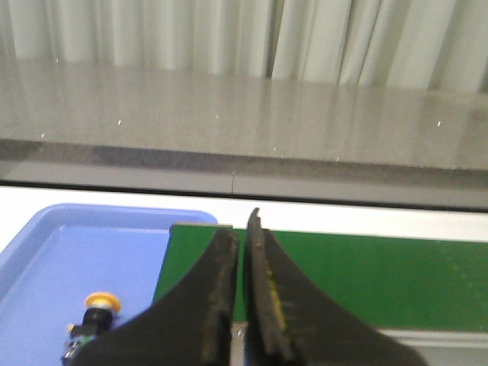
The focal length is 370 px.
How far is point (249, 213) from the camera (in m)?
0.636
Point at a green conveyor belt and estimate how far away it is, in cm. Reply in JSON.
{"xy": [399, 284], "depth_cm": 41.3}
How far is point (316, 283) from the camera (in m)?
0.408
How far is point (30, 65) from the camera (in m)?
1.107
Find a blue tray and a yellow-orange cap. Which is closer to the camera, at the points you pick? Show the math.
Blue tray: pixel (75, 251), depth ≈ 51.7 cm
Yellow-orange cap: pixel (105, 299), depth ≈ 41.1 cm
Compare the depths: 41.1 < 51.7
Answer: yellow-orange cap
